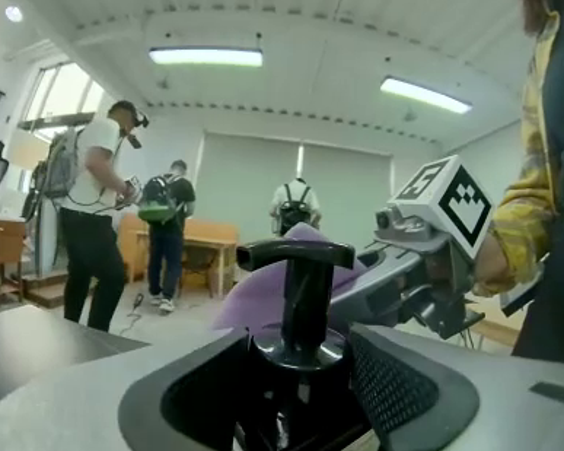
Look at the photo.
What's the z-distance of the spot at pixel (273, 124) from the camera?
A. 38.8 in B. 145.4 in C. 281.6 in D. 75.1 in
B.
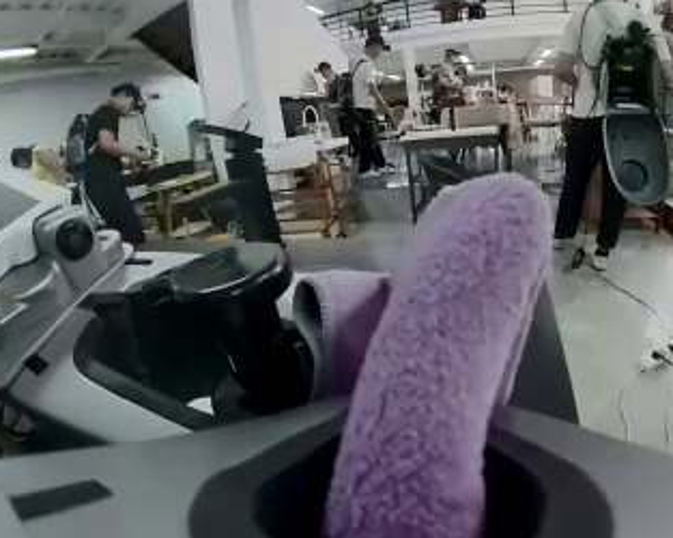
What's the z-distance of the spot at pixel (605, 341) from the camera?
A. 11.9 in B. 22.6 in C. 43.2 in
C.
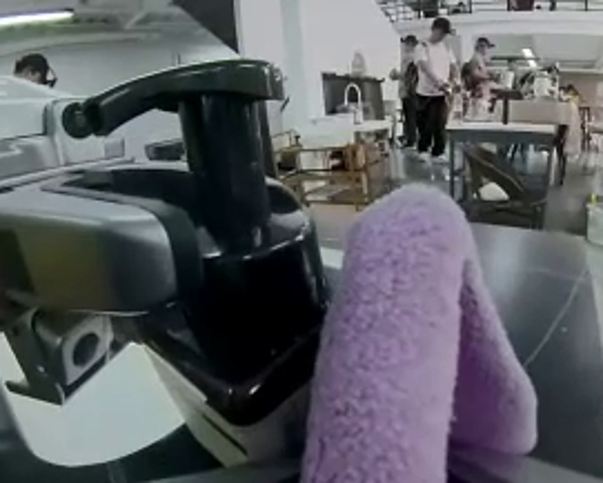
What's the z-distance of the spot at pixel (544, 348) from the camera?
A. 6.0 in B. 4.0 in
A.
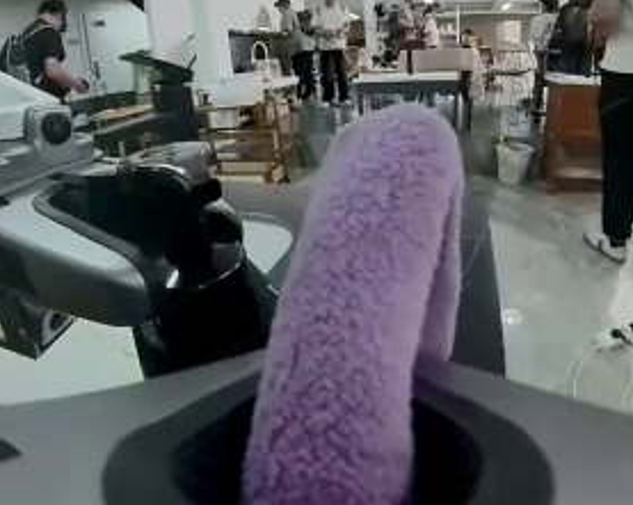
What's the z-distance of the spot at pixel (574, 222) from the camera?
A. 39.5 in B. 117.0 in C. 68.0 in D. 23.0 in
C.
